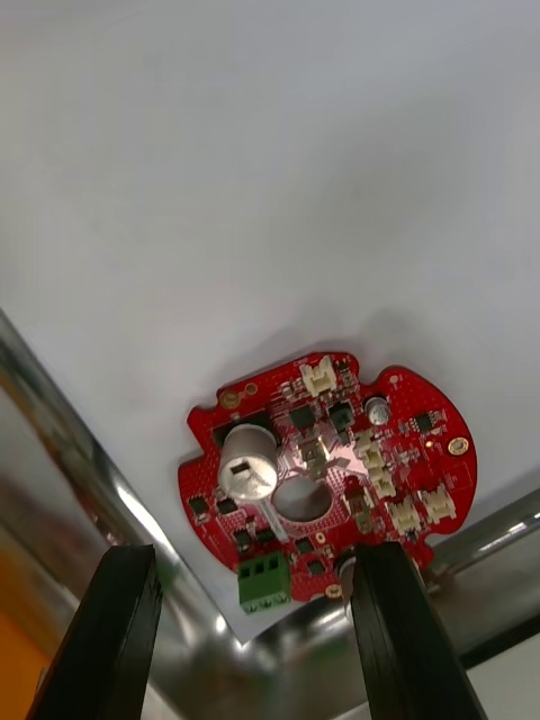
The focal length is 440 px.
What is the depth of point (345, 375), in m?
0.12
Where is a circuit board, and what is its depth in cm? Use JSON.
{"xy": [398, 453], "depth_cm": 13.2}
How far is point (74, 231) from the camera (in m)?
0.11
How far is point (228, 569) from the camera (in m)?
0.15
